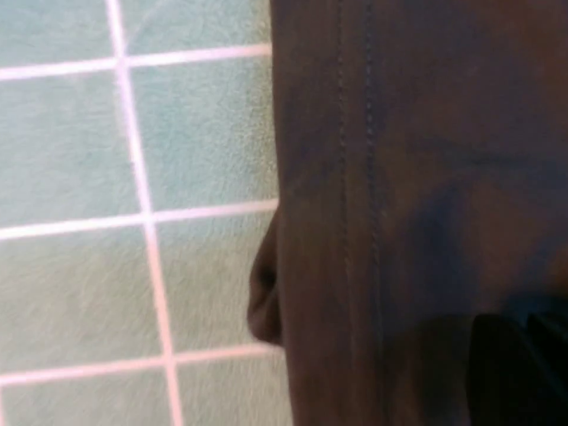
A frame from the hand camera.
What distance separates the spot at pixel (16, 100) from the camera?

Somewhere near 137 millimeters.

Tell me how far into the scene the spot at pixel (400, 18) sits, measured from the camera.

The camera is 122 millimeters from the spot at pixel (400, 18).

In this photo, does the spot at pixel (374, 176) lie less than 310 millimeters from the point the shot was taken from? Yes or no?

Yes.

Estimate how far from the lens the spot at pixel (184, 299) is.

Depth: 145 millimeters.

